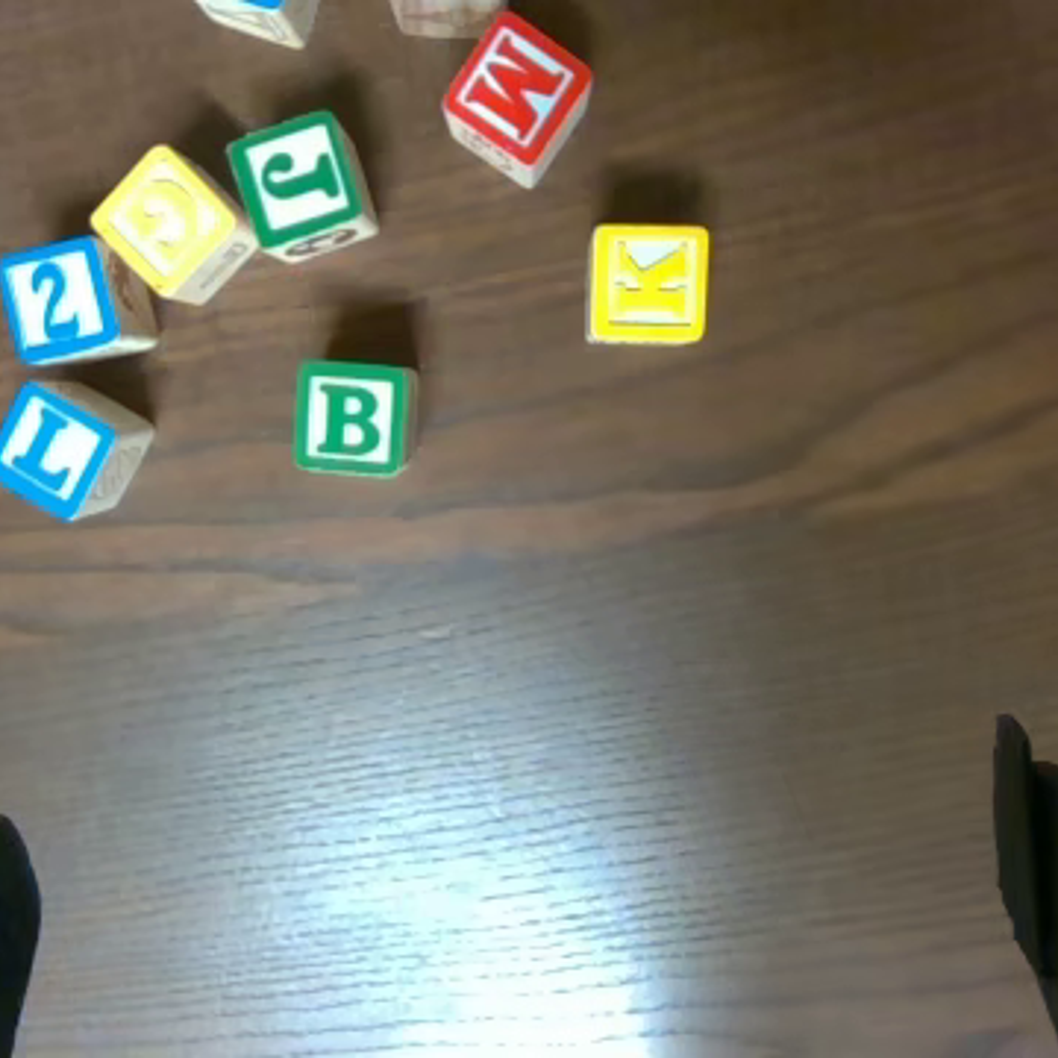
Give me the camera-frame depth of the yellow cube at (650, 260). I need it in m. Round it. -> 0.25
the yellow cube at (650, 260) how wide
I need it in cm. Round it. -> 3
